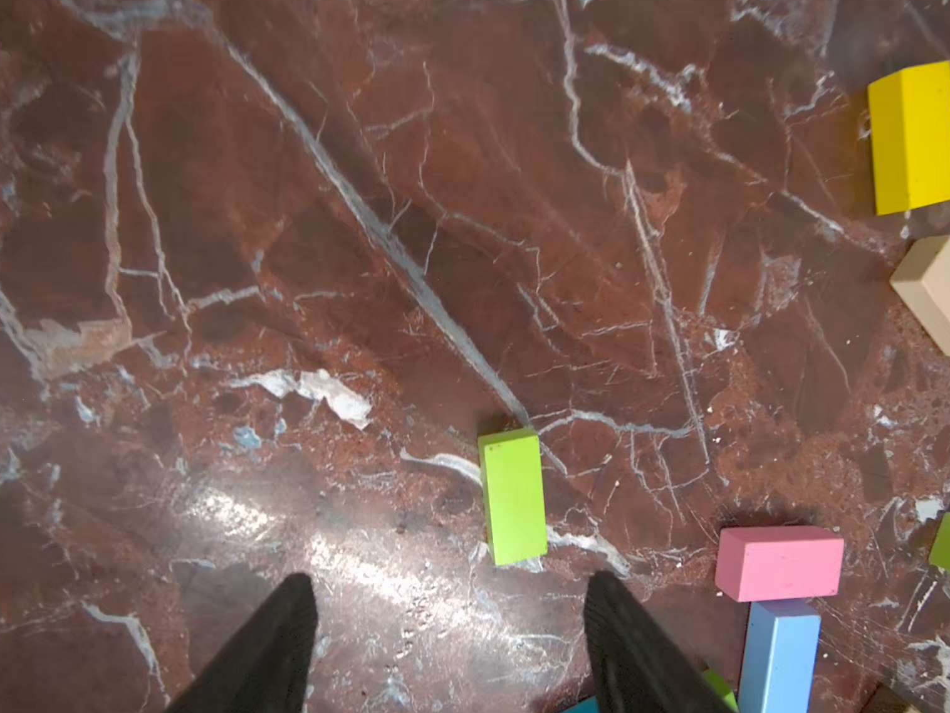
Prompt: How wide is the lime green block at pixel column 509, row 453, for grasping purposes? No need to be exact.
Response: 1 in

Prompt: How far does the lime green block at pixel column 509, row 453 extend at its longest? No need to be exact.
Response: 2 in

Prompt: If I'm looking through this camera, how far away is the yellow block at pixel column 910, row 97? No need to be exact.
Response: 8 in

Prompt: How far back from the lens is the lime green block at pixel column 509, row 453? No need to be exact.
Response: 7 in

